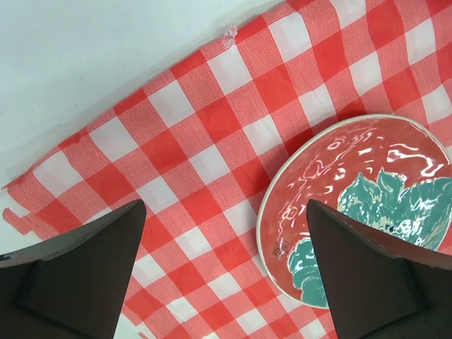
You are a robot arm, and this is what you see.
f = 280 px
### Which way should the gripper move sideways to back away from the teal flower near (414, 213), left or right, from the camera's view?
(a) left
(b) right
(a)

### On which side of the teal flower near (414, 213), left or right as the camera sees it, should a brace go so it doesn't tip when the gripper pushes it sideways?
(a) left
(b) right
(b)

